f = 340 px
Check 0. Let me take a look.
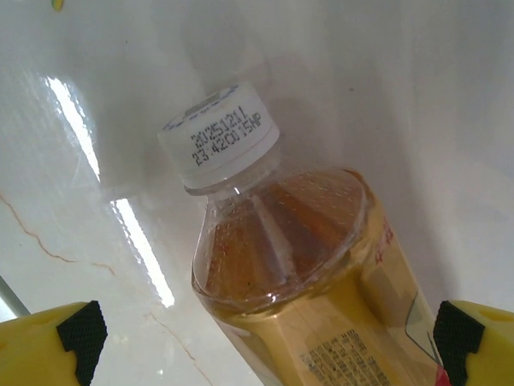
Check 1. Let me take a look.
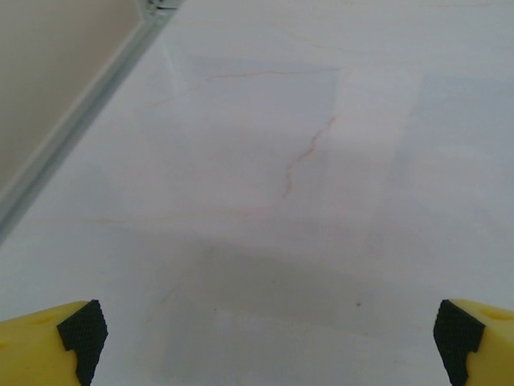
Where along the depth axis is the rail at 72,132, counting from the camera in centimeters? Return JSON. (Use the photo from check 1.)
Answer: {"answer_cm": 31}
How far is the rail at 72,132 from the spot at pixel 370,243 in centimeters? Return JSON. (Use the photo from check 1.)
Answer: {"answer_cm": 27}
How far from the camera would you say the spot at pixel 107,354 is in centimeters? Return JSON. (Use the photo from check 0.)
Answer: {"answer_cm": 16}
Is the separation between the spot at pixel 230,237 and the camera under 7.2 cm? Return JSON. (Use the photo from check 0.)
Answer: {"answer": false}
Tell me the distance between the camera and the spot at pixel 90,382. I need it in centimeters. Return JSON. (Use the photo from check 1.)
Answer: {"answer_cm": 9}
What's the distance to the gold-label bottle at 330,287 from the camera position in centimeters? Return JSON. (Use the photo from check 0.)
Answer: {"answer_cm": 9}
